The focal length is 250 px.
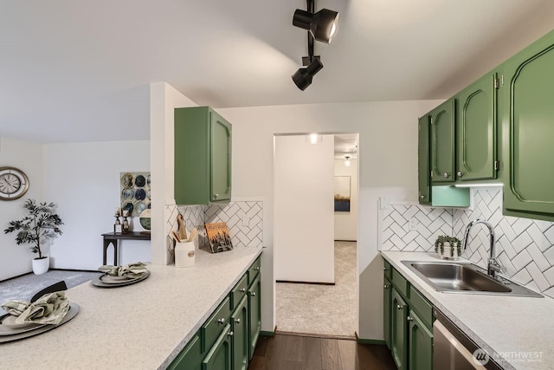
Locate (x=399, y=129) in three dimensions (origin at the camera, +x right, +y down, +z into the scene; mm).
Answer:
(1152, -521, 2312)

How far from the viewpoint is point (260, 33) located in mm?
1285

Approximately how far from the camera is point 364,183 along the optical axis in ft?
7.71

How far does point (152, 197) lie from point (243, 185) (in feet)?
2.91

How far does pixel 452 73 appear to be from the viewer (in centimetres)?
175

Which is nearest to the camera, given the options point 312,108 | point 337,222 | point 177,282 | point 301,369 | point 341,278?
point 177,282

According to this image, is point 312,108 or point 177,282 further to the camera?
point 312,108

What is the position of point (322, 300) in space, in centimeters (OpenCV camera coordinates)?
(60, 151, 323)

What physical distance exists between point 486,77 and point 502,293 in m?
1.18

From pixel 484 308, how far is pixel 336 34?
1.53m

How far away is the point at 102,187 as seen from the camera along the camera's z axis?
14.6 ft

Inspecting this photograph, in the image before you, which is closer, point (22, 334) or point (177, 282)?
point (22, 334)

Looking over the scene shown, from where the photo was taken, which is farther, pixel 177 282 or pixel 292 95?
pixel 292 95

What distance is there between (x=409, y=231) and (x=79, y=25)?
275 centimetres

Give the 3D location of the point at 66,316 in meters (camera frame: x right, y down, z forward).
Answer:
(-0.89, 0.55, 1.03)

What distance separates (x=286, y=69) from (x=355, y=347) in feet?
8.12

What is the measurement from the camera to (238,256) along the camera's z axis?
2102mm

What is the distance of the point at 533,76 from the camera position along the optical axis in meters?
1.05

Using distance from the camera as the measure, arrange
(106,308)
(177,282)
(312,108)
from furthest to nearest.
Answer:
(312,108) > (177,282) > (106,308)

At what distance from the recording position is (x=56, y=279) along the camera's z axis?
412 centimetres

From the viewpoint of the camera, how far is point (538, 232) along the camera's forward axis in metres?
1.37

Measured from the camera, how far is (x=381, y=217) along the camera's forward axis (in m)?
2.33

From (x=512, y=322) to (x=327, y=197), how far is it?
110 inches
